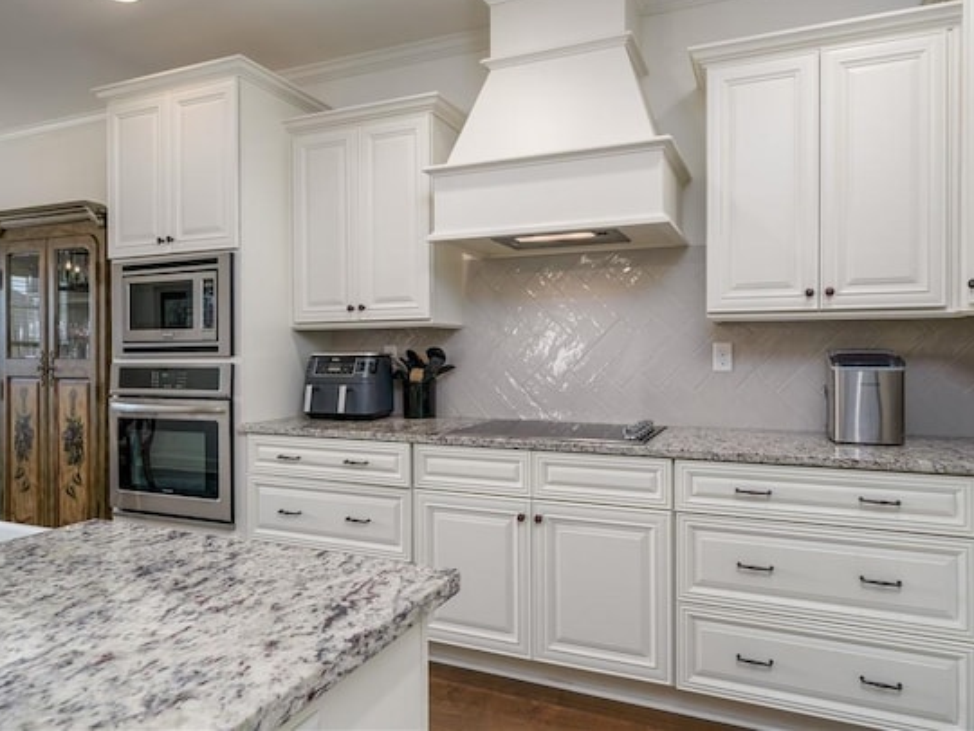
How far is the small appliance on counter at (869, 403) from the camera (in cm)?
204.9
